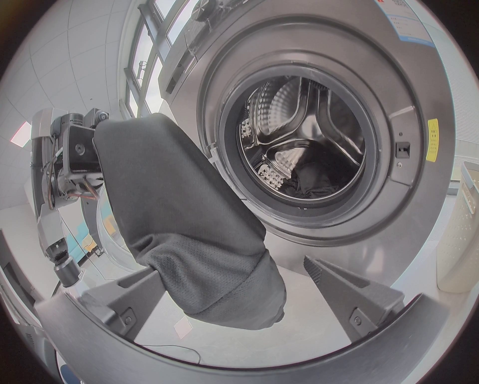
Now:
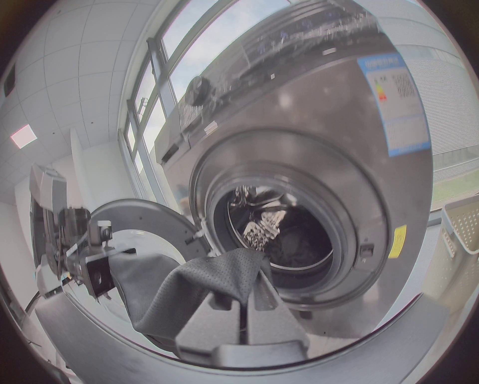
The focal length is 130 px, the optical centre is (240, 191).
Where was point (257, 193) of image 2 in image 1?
[270, 130]
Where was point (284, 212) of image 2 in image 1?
[299, 150]
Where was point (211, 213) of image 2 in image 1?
[222, 130]
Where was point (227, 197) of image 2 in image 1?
[239, 115]
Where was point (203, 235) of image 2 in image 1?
[214, 164]
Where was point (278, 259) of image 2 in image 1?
[295, 194]
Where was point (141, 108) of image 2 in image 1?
[140, 72]
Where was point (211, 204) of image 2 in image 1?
[222, 117]
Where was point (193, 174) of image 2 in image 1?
[201, 90]
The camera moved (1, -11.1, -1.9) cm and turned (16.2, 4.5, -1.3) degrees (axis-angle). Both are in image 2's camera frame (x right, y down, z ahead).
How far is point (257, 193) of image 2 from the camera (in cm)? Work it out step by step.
In image 1: (270, 130)
Lens distortion: too large to triangulate
Depth by eye ≈ 59.2 cm
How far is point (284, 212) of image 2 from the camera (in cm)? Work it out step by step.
In image 1: (299, 150)
Lens distortion: too large to triangulate
Depth by eye ≈ 53.4 cm
